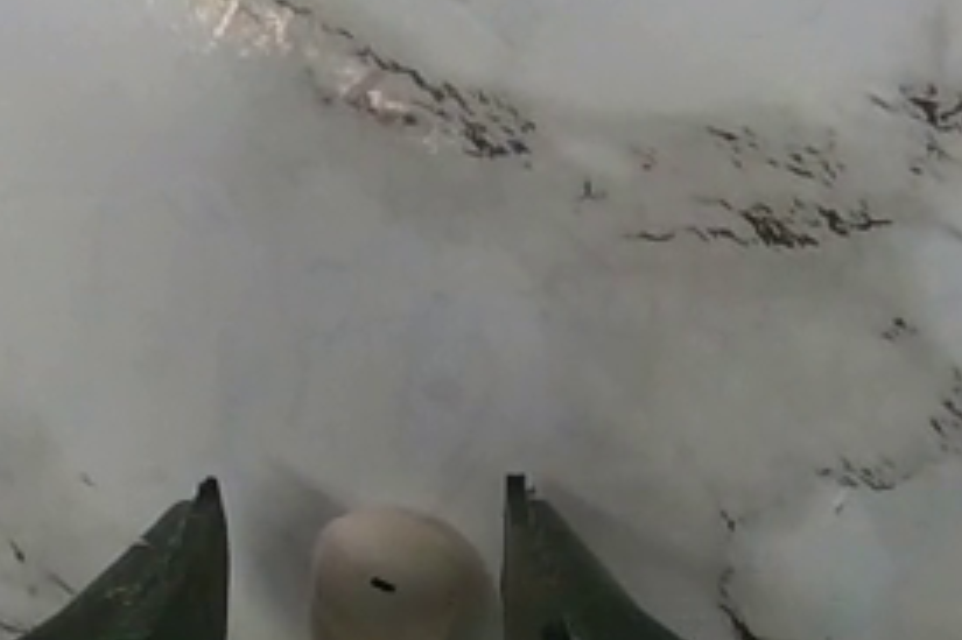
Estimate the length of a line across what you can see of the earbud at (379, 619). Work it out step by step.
Physical size: about 1.9 cm
Edge pixels: (313, 619), (474, 619)
Size in the image = 474 - 313 = 161 px
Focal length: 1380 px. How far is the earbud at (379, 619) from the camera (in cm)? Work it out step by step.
Depth = focal length * physical size / size in the image = 1380 * 1.9 / 161 = 16.3 cm
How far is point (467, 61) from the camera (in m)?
0.141
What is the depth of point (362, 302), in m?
0.152
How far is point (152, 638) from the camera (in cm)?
10.7
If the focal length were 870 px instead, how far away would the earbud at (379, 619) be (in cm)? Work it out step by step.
Depth = focal length * physical size / size in the image = 870 * 1.9 / 161 = 10.3 cm
